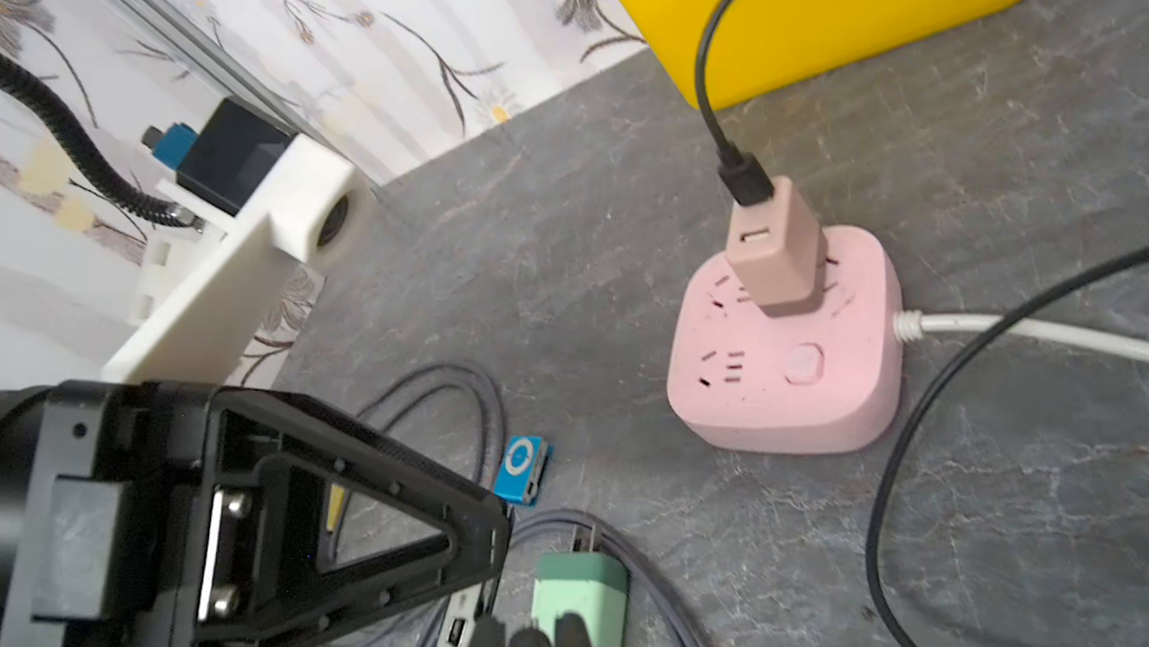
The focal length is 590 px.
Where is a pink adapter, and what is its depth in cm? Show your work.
Position in the image: (783, 380)
Endpoints: (682, 304), (893, 330)
Size in the image = √((893 - 682)² + (330 - 304)²) = 213 px
Physical size ≈ 9.9 cm
Depth = focal length × physical size / size in the image = 590 × 9.9 / 213 = 27.4 cm
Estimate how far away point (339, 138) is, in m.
0.888
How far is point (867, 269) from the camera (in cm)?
25.5
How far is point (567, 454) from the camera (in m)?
0.359
